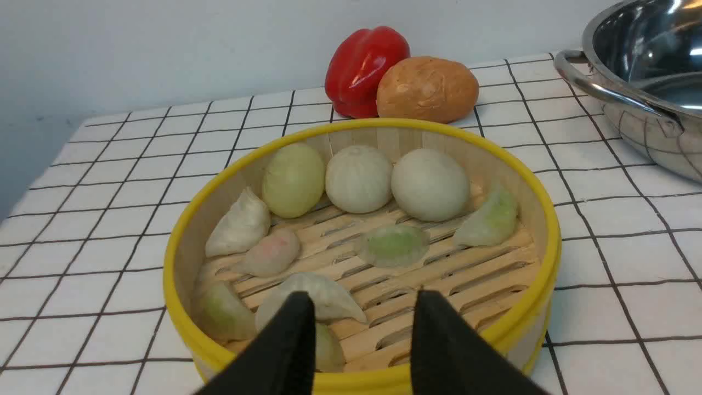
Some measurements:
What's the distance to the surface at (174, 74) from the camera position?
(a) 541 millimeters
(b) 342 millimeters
a
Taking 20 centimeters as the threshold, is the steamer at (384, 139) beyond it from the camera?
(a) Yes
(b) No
a
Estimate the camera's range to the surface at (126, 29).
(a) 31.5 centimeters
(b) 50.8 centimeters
b
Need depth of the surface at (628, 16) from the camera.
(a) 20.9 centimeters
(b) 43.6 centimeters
b
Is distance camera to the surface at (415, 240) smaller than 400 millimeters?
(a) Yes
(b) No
a
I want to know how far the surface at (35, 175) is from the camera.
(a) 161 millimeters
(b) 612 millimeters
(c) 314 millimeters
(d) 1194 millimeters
b
